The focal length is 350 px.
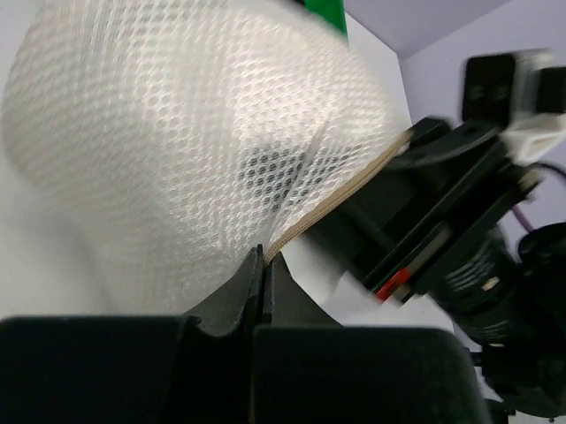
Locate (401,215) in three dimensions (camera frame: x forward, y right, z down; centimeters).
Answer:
(16.8, 5.9, 0.0)

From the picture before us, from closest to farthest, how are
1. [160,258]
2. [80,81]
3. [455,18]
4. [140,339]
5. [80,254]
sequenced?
[140,339] → [80,81] → [160,258] → [80,254] → [455,18]

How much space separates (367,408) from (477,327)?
220 mm

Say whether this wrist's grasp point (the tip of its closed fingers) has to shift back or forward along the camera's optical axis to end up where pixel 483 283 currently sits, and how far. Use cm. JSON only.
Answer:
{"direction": "forward", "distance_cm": 4.1}

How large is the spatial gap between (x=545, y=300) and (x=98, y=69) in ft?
0.814

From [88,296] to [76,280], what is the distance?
0.59 inches

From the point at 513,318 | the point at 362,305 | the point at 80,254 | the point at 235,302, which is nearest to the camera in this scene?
the point at 235,302

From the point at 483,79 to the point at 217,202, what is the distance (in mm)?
170

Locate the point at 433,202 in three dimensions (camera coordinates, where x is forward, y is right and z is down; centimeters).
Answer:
(16.3, 7.2, -0.5)

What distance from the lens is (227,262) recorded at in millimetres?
158

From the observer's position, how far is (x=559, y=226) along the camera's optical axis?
0.642 feet

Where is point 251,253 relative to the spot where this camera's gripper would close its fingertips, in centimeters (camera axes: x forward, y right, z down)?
(-1.4, -0.6, -0.2)

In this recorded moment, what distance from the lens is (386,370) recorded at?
0.101ft

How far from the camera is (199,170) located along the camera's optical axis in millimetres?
147

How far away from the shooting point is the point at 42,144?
0.147 meters

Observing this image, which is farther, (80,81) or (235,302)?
(80,81)

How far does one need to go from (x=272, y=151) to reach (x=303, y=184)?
19mm

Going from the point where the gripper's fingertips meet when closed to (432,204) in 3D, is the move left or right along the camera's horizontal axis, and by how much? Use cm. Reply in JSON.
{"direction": "right", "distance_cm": 7.7}

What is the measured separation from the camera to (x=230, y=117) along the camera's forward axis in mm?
145

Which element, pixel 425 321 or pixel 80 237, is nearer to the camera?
pixel 80 237

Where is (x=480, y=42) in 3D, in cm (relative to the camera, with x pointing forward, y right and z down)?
(75.7, 44.0, -38.0)

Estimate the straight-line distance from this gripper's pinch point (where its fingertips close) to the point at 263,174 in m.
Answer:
0.035

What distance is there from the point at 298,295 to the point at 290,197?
0.207 feet

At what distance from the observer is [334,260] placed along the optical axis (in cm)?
17.2

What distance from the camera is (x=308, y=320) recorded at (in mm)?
76

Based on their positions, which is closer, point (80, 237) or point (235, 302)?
point (235, 302)

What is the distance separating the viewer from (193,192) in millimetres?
149
